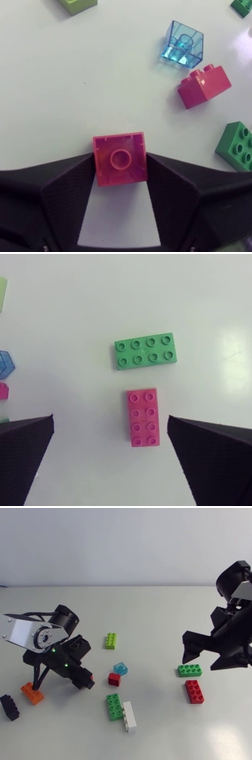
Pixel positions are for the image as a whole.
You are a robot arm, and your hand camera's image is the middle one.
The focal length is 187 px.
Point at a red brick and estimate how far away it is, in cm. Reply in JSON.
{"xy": [143, 417], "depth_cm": 18.9}
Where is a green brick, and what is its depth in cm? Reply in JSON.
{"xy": [144, 351], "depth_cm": 19.1}
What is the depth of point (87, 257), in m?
0.228
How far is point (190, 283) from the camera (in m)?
0.196
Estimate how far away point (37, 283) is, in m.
0.248
